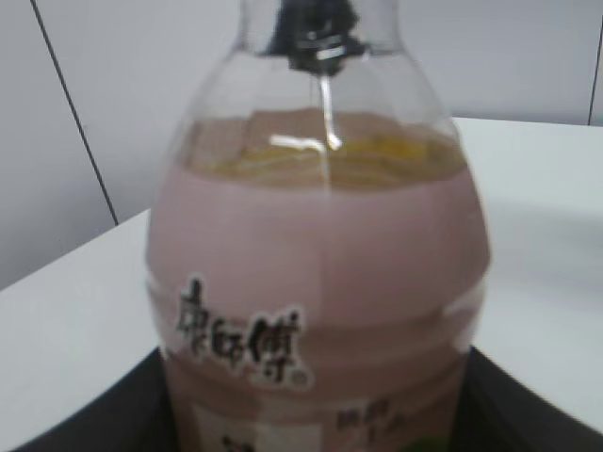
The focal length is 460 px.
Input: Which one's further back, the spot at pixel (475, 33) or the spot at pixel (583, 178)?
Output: the spot at pixel (475, 33)
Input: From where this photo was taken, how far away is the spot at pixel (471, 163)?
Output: 51.5 centimeters
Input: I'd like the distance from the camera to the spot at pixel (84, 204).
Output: 56.1 centimeters
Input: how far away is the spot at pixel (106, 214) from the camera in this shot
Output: 58.6 centimeters
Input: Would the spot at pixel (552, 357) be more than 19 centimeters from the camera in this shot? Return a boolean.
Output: true
